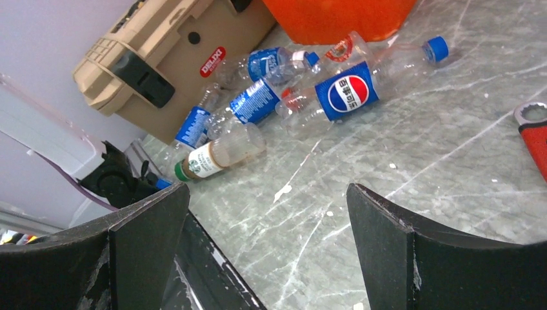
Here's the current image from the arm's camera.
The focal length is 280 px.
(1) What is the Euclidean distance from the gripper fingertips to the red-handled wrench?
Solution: I estimate 277 mm.
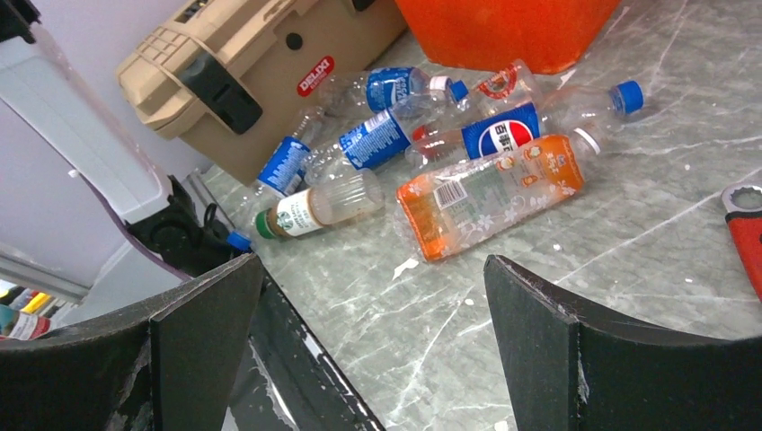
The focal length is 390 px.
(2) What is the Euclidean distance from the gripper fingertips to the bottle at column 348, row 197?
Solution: I estimate 313 mm.
